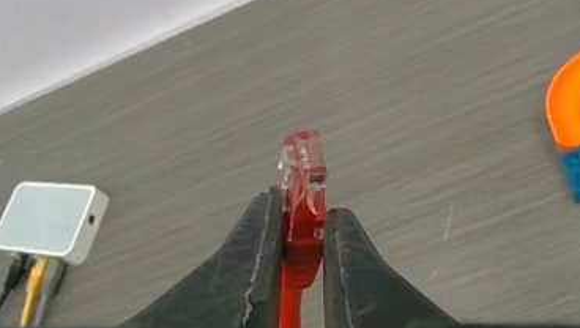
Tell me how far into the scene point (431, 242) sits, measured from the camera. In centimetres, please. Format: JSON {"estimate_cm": 49.8}
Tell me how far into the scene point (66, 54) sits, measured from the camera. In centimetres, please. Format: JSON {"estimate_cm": 75.9}
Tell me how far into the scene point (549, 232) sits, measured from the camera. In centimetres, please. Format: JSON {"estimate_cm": 46.5}
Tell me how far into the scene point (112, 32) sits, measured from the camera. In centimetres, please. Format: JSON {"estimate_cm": 74.4}
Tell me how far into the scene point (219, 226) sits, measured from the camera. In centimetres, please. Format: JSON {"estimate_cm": 58.5}
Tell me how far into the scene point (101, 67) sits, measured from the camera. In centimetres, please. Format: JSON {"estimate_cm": 75.7}
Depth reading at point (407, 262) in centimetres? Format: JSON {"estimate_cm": 49.8}
